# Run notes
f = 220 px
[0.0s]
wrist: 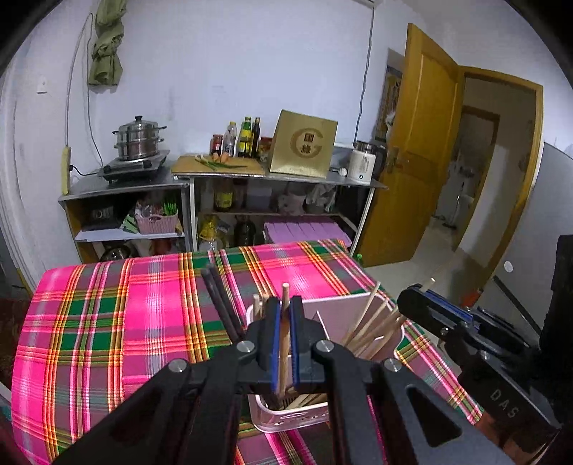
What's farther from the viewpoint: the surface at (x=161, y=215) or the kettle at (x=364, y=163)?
the kettle at (x=364, y=163)
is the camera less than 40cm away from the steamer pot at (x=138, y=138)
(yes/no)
no
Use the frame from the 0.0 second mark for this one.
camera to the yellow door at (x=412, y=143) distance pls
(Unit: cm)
119.0cm
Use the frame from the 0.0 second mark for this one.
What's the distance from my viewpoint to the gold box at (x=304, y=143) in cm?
95.9cm
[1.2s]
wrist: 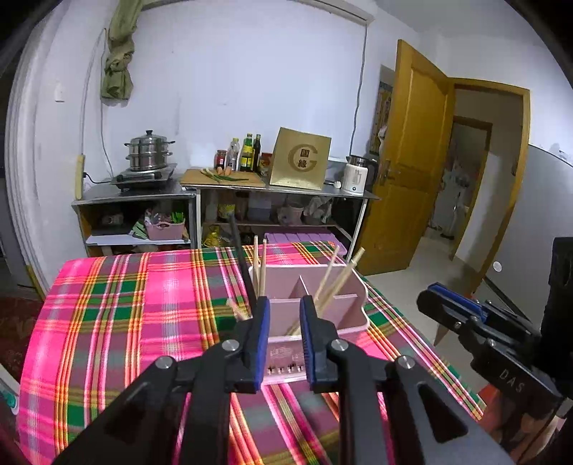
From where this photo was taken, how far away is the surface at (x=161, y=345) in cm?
28.2cm
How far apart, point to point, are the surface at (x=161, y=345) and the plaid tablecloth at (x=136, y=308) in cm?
10.4cm
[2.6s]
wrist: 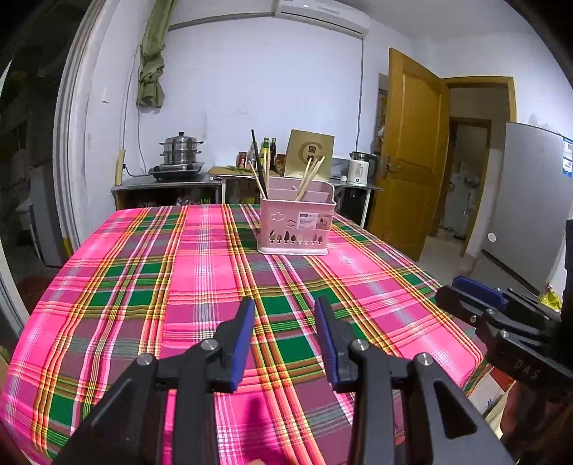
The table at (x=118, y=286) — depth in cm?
27.5cm
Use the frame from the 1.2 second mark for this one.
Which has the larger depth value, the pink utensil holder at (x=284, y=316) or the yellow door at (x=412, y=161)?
the yellow door
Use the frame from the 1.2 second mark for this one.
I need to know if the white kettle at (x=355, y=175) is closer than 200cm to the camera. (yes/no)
yes
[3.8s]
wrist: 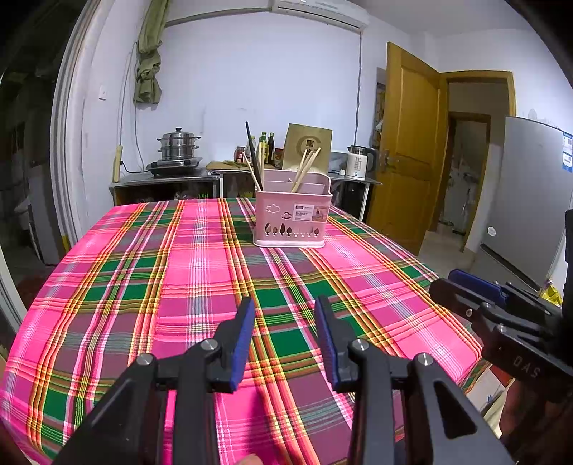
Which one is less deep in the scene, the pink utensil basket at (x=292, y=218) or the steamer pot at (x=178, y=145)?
the pink utensil basket
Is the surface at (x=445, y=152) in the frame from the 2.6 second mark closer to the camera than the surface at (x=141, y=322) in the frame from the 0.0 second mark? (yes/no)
no
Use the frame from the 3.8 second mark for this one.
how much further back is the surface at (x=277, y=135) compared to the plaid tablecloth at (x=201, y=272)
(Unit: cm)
127.0cm
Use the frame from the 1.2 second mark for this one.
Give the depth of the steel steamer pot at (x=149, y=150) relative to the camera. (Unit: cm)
93.5cm
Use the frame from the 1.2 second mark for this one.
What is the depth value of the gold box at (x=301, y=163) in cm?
109.7cm
